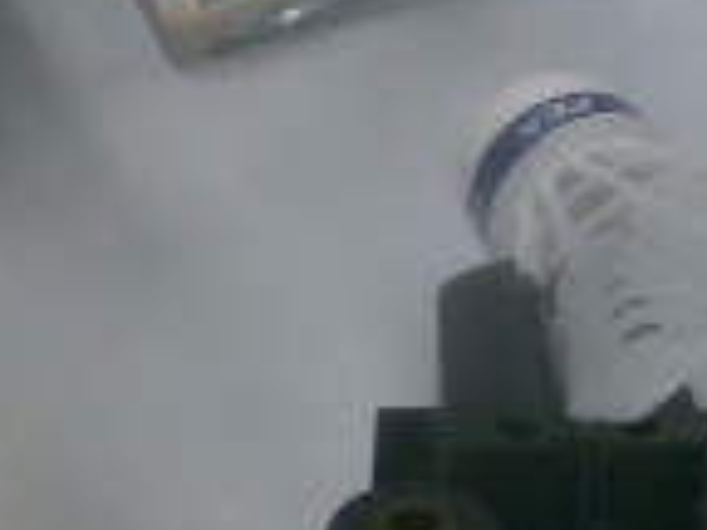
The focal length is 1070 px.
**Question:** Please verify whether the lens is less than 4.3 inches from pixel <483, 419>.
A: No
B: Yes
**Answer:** B

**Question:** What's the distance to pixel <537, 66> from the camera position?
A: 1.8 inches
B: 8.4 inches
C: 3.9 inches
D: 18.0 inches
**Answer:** B

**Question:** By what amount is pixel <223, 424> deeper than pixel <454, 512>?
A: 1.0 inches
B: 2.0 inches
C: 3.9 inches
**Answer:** C

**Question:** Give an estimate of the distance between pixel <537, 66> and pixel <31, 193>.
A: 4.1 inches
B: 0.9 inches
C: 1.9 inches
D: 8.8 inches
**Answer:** A

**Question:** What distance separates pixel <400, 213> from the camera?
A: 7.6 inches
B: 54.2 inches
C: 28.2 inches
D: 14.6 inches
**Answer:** A

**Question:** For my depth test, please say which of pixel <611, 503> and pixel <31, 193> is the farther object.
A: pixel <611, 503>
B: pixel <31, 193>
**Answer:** B

